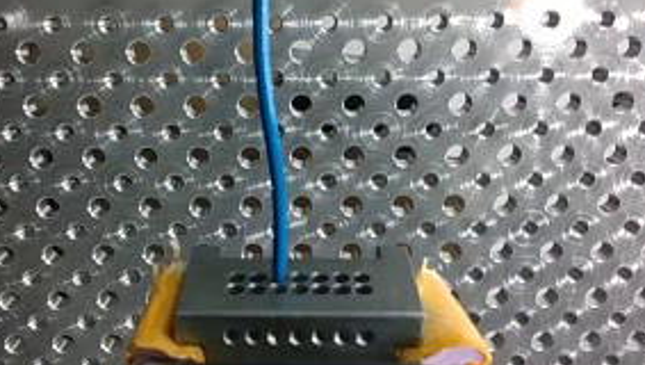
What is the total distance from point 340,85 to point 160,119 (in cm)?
6.9

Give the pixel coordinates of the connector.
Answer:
[301, 302]

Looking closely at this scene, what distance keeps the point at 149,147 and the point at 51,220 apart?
0.164 ft

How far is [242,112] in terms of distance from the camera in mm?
261

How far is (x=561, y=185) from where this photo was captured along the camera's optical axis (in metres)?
0.273

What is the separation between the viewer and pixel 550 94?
0.262 metres

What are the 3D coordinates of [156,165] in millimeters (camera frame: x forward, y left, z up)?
(263, 64, 7)

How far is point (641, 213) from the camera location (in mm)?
278

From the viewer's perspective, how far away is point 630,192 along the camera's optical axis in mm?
275

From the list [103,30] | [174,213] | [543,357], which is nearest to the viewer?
[103,30]

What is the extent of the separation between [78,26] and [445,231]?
0.160 meters

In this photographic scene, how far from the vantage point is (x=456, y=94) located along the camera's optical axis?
0.866 feet

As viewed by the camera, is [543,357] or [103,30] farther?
[543,357]

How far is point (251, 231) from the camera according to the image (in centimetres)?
27.3

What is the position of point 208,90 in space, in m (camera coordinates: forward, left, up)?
(0.256, 0.043, 0.035)

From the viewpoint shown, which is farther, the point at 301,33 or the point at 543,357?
the point at 543,357

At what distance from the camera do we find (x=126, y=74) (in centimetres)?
25.3

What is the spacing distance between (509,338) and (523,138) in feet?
0.283
